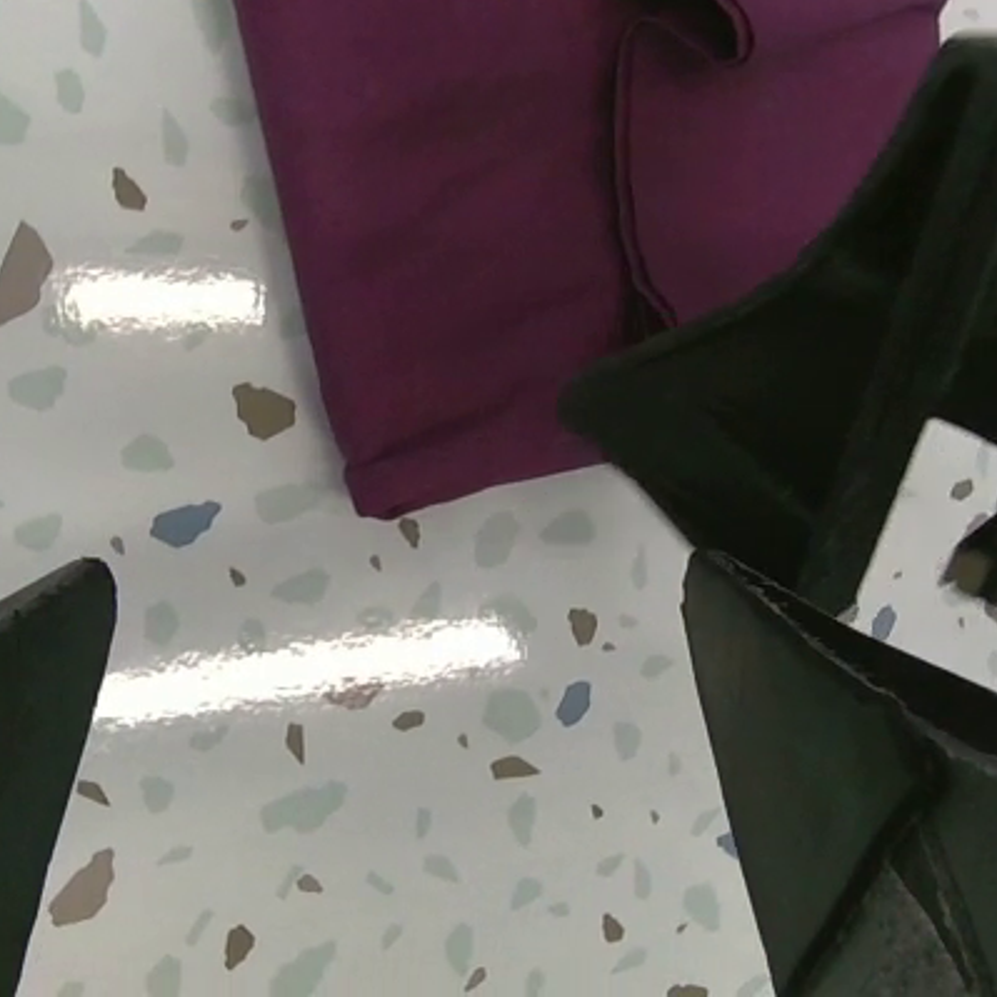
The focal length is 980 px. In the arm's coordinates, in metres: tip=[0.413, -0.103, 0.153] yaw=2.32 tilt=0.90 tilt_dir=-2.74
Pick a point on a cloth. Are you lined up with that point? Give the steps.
Cloth: at (583, 48)
Spot straight below the gripper: (220, 484)
Offset right in the picture: about 0.102 m
Offset up in the picture: about 0.130 m
Picture right, in the arm's axes = (cos(yaw), sin(yaw)) = (cos(2.32), sin(2.32)) = (-0.681, 0.732)
Picture up, in the arm's axes = (-sin(yaw), cos(yaw)) = (-0.732, -0.681)
Move = offset right * picture right + offset up * picture up = 0.102 * (-0.681, 0.732) + 0.130 * (-0.732, -0.681) = (-0.165, -0.014) m
Target = tip + move = (0.413, -0.103) + (-0.165, -0.014) = (0.248, -0.117) m
Length of the move = sqrt((-0.165)^2 + (-0.014)^2) = 0.166 m
Lined up (within 0.02 m)? 0.166 >= 0.02, so no
